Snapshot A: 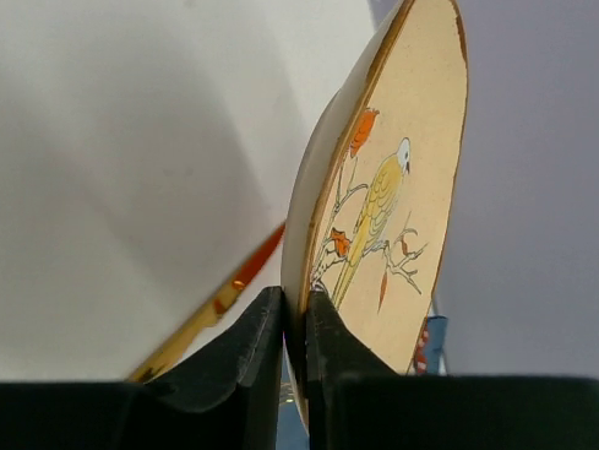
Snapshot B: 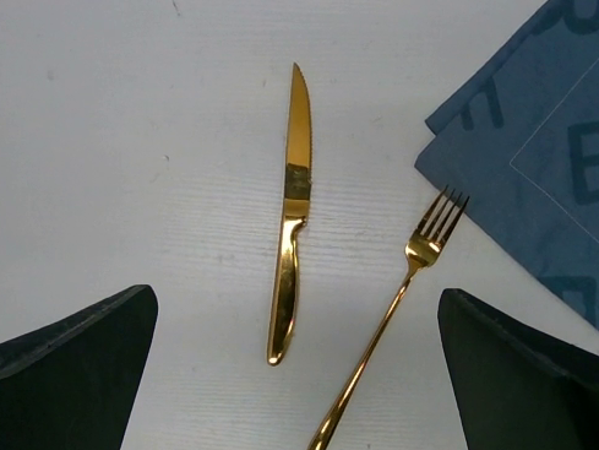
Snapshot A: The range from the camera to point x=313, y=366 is 4 inches.
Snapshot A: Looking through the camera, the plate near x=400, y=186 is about 10 inches away.
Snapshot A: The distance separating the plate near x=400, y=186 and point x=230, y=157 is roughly 6 inches.
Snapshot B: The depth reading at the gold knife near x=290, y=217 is 14 inches.
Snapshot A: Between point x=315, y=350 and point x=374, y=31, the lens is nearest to point x=315, y=350.
